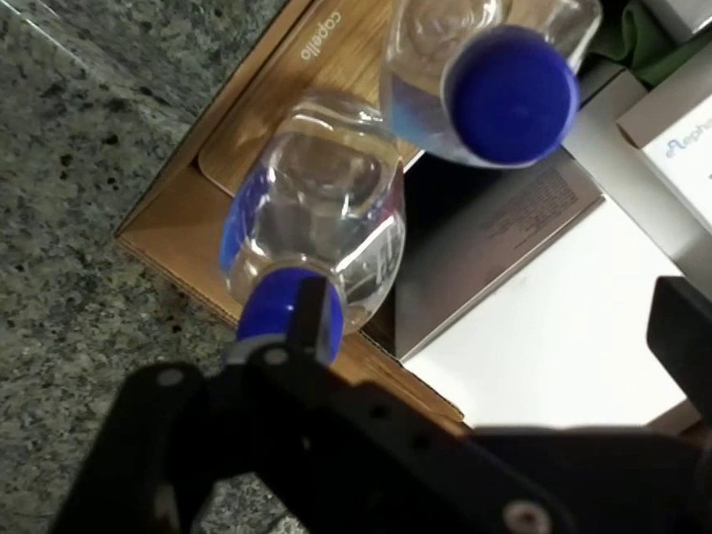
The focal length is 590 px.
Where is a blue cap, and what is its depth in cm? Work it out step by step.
Location: (511, 82)
Edge pixels: (463, 50), (558, 145)
Size in pixels = sqrt((558 - 463)^2 + (145 - 50)^2) = 134 px
Actual size: about 3.0 cm
Distance = focal length * actual size / size in pixels = 590 * 3.0 / 134 = 13.2 cm
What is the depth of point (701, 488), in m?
0.074
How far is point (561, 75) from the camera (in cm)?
12.7
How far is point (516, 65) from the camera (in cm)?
12.8
